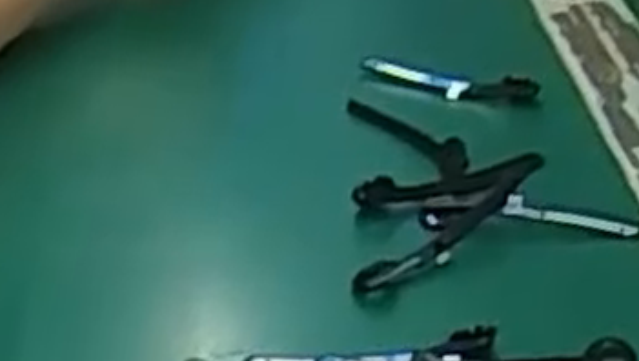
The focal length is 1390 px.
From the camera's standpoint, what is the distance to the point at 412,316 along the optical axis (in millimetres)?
441

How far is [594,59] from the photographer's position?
0.561 m

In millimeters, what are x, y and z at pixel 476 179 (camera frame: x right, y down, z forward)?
(53, 0, 471)

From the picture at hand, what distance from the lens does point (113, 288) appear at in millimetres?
520

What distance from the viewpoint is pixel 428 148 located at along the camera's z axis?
0.487m

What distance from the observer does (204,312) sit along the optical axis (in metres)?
0.531

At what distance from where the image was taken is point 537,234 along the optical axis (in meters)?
0.449

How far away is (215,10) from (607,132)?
0.227 meters

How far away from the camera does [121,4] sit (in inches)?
25.51

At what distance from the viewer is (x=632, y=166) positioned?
1.599 feet

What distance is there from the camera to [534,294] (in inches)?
16.92

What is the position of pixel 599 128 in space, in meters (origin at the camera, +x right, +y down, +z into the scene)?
(0.105, -0.019, 0.519)

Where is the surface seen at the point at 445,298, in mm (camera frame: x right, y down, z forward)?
(40, 38, 442)
